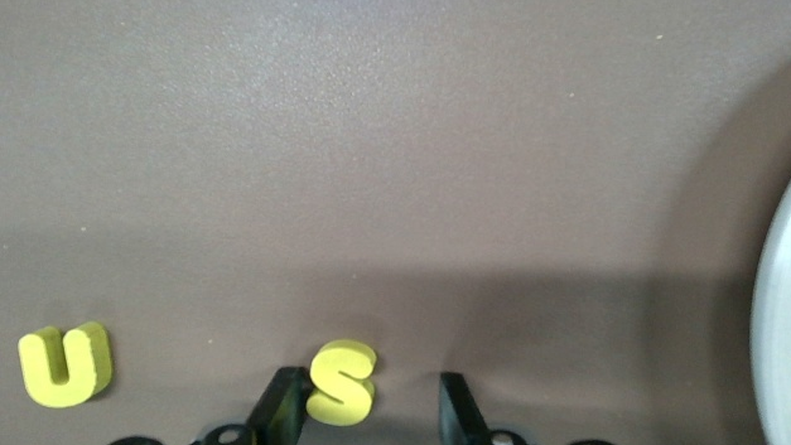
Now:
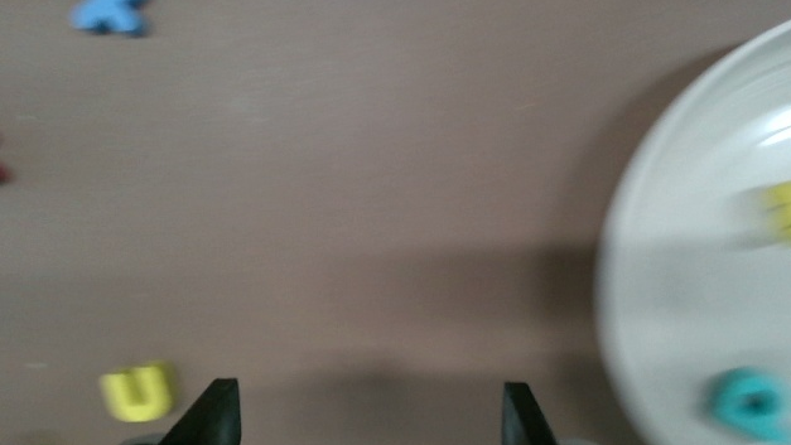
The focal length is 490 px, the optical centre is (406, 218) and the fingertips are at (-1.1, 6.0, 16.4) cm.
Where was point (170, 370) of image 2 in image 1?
[111, 341]
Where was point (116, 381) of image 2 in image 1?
[42, 346]
